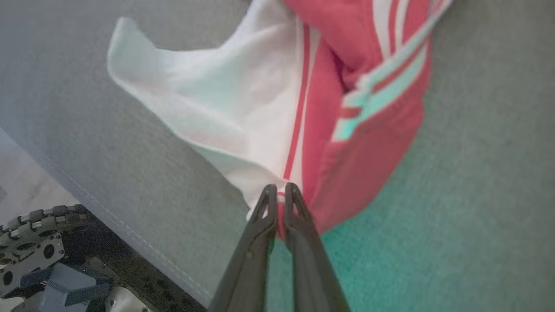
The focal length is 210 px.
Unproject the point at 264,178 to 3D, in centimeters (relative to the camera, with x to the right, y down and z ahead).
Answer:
(-0.8, 0.3, 12.4)

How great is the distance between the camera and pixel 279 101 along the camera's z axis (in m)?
0.131

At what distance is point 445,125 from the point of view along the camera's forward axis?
11.4 centimetres

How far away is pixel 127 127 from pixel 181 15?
0.099 metres

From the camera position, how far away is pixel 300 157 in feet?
0.402

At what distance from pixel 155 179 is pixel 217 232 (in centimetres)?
5.9

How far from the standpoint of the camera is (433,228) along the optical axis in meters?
0.107

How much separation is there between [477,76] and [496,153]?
0.152ft

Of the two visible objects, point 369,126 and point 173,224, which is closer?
point 369,126

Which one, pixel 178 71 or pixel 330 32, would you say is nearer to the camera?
pixel 330 32

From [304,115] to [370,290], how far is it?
10.1 cm

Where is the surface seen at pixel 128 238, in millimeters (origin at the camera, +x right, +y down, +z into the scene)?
(-105, 46, 149)

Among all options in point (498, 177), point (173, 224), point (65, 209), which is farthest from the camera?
point (65, 209)

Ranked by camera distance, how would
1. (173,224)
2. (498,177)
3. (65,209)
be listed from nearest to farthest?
(498,177) → (173,224) → (65,209)

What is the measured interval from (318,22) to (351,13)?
0.056ft

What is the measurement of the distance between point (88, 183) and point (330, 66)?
0.195 metres

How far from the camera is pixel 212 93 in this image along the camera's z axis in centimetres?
13.8

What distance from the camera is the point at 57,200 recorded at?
0.170 metres

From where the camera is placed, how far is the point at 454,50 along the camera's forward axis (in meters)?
0.122

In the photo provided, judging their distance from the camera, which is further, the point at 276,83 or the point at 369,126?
the point at 276,83

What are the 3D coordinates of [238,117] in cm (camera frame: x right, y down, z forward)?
(-2.5, -3.6, 13.6)

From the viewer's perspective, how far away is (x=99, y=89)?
0.172 meters

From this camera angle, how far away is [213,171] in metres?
0.138
